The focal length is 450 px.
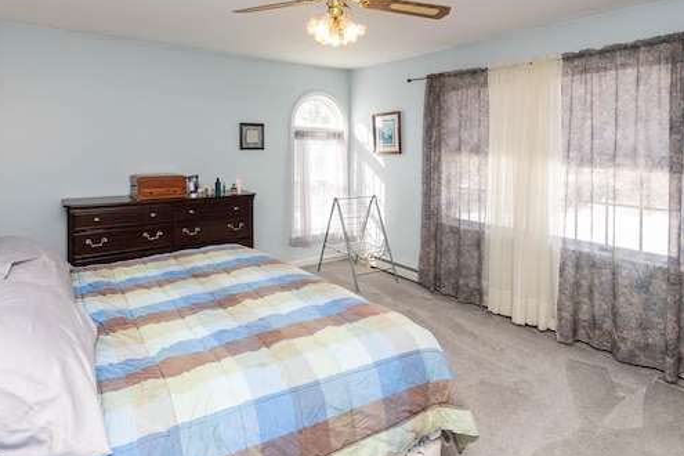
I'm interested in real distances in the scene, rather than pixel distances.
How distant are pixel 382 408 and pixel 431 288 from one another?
314 cm

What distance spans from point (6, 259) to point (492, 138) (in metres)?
3.57

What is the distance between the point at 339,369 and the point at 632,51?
9.57ft

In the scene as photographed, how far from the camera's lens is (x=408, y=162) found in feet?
16.5

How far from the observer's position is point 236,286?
2.44m

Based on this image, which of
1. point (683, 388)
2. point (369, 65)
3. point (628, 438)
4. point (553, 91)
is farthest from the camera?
point (369, 65)

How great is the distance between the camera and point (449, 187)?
446cm

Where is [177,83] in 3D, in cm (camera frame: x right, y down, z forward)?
(-166, -146, 451)

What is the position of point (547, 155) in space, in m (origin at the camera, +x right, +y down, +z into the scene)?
(1.65, -0.58, 3.57)

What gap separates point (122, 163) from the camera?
14.1 ft

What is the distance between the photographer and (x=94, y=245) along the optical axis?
12.5ft

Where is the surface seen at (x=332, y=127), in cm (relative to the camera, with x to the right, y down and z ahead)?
(-12, -129, 572)

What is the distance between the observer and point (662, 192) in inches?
115

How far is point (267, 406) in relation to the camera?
144 cm

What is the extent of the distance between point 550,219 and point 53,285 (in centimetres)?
338

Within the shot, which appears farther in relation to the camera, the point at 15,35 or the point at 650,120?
the point at 15,35

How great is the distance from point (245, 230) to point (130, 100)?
1650 millimetres

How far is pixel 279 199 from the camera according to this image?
538cm

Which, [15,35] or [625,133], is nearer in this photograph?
[625,133]

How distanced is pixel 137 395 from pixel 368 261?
169 inches

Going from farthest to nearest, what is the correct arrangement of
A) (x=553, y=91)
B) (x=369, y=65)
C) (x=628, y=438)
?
1. (x=369, y=65)
2. (x=553, y=91)
3. (x=628, y=438)

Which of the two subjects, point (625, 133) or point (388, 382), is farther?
point (625, 133)

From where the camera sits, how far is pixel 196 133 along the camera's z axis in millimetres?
4698
